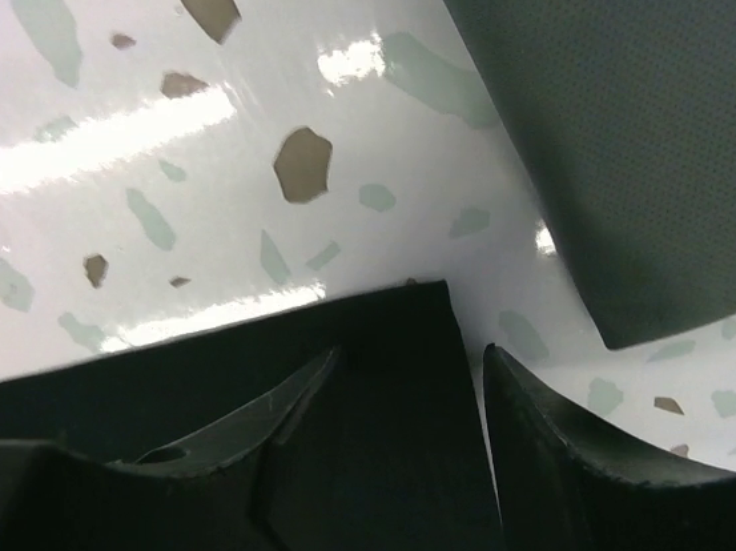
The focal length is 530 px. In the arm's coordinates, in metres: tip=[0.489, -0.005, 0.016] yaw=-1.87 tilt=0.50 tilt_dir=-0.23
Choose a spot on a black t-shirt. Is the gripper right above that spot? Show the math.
Black t-shirt: at (394, 458)
Going straight down, the gripper lands at: (413, 354)
Gap right in the picture ≈ -0.006 m
Gap up in the picture ≈ -0.038 m
Picture right, in the arm's axes = (cos(yaw), sin(yaw)) = (cos(-1.87), sin(-1.87)) = (-0.295, -0.956)
Picture up, in the arm's axes = (-sin(yaw), cos(yaw)) = (0.956, -0.295)
Move = gap right × picture right + gap up × picture up = -0.006 × (-0.295, -0.956) + (-0.038) × (0.956, -0.295) = (-0.035, 0.017) m
Target = tip + move = (0.489, -0.005) + (-0.035, 0.017) = (0.454, 0.012) m
Distance to move = √((-0.035)² + 0.017²) = 0.039 m
Lined up (within 0.02 m)? 0.039 ≥ 0.02, so no
